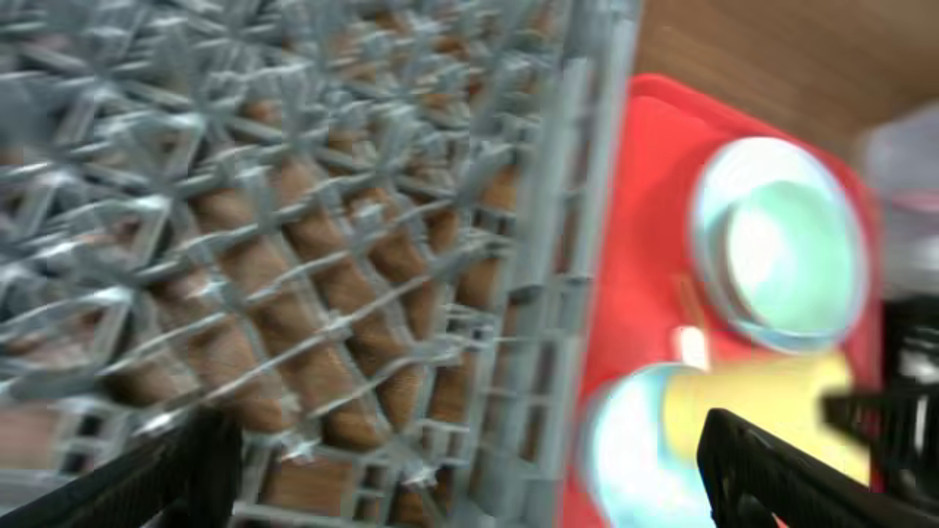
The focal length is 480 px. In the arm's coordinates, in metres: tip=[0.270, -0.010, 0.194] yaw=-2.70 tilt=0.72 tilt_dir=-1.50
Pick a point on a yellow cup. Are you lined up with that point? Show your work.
Yellow cup: pixel (754, 390)
Where the gripper would land if lowered vertically: (366, 387)
Error right in the picture ≈ 0.199 m
Error up in the picture ≈ 0.002 m
Picture right, in the arm's axes = (cos(yaw), sin(yaw)) = (cos(-2.70), sin(-2.70)) = (-0.904, -0.427)
Picture up, in the arm's axes = (-sin(yaw), cos(yaw)) = (0.427, -0.904)
Move = error right × picture right + error up × picture up = 0.199 × (-0.904, -0.427) + 0.002 × (0.427, -0.904) = (-0.179, -0.087) m
Target = tip + move = (0.270, -0.010) + (-0.179, -0.087) = (0.091, -0.097) m
Distance to move = √((-0.179)² + (-0.087)²) = 0.199 m
Lined up (within 0.02 m)? 0.199 ≥ 0.02, so no
